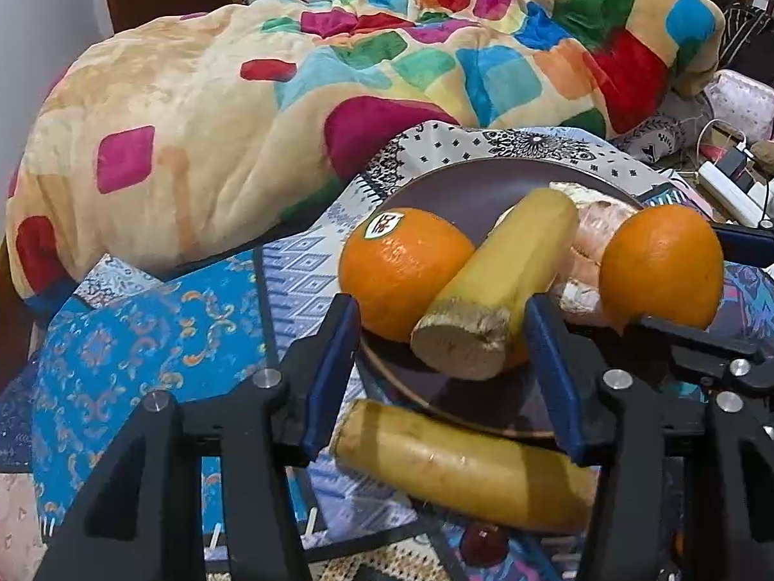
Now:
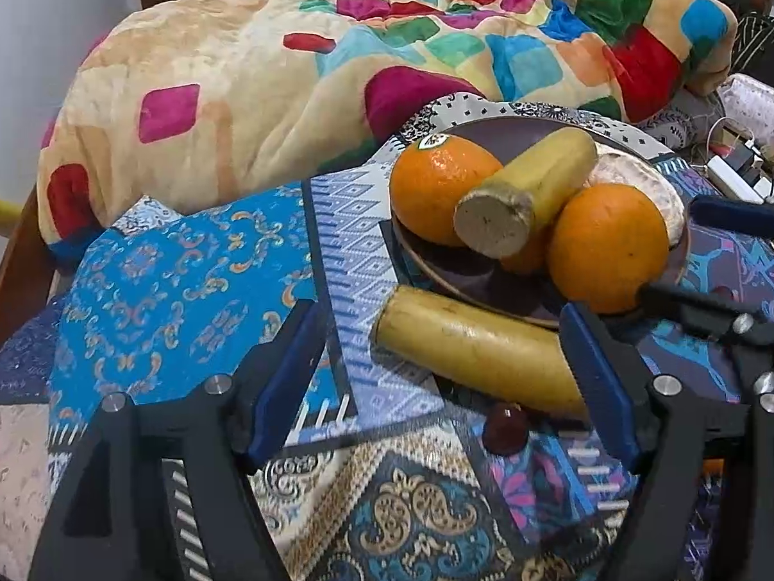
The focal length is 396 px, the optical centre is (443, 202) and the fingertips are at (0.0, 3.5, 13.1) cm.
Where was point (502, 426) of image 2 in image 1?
[478, 545]
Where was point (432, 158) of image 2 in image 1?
[381, 252]
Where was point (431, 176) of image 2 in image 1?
[381, 274]
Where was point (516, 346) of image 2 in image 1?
[488, 476]
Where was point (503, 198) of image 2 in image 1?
[470, 325]
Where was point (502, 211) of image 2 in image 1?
[470, 339]
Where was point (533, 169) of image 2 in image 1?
[507, 270]
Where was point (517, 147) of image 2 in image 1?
[490, 215]
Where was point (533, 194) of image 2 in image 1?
[508, 309]
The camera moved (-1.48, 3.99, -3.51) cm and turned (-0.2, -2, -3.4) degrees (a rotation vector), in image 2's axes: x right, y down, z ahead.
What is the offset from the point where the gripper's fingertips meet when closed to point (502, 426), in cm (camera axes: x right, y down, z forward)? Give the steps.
Same point in image 1: (478, 545)
Lens distortion: too large to triangulate
Depth ≈ 14.4 cm
Right of the camera ≈ 2.4 cm
Down from the camera ≈ 9.3 cm
From the fingertips = (right, down, depth) - fingertips = (2.4, 9.3, 14.4) - (0.0, 3.5, 13.1) = (2.4, 5.8, 1.3) cm
Would closing now pinch that exact spot? no
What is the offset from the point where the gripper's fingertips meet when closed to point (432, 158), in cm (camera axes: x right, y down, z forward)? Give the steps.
Same point in image 1: (381, 252)
Lens distortion: small
With the camera's turn undone = (381, 252) rotated by (0.2, 2, 3.4) degrees = (392, 247)
Shift in y = 247 - 158 = 89 px
Pixels from centre = 247 - 202 = 45 px
Depth = (focal length × move down - pixels from centre × move ahead) / shift = (396 × 3.99 - 45 × (-3.51)) / 89 = (1580.04 - (-157.95)) / 89 = 1737.99 / 89 = 19.5 cm
Right of the camera = (x - centre x) × depth / focal length = (432 - 443) × 19.5 / 396 = -0.5 cm
Down from the camera = (y - centre y) × depth / focal length = (158 - 202) × 19.5 / 396 = -2.2 cm
From the fingertips = (right, down, depth) - fingertips = (-0.5, -2.2, 19.5) - (0.0, 3.5, 13.1) = (-0.5, -5.7, 6.4) cm
Would closing now pinch that exact spot? no
